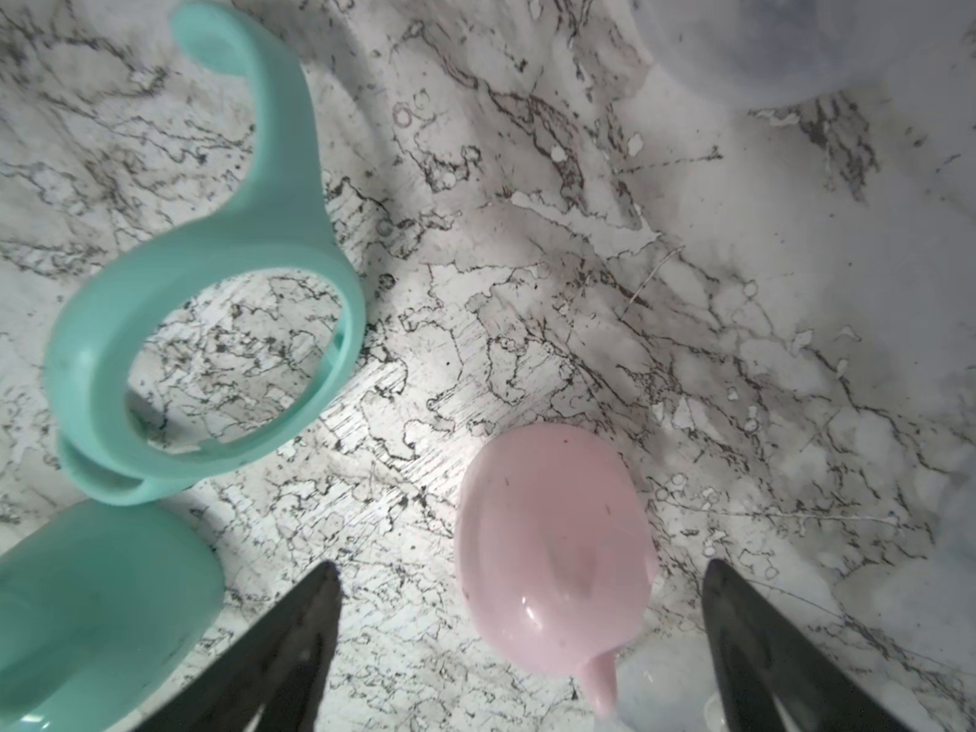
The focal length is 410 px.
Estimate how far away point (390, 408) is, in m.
0.146
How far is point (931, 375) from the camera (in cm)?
14.9
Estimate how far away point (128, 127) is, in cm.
12.1
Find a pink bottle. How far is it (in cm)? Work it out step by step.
Position in the image: (556, 555)
Edges: (456, 530), (649, 590)
Size in the image = √((649 - 456)² + (590 - 530)²) = 202 px
Physical size ≈ 5.8 cm
Depth = focal length × physical size / size in the image = 410 × 5.8 / 202 = 11.8 cm
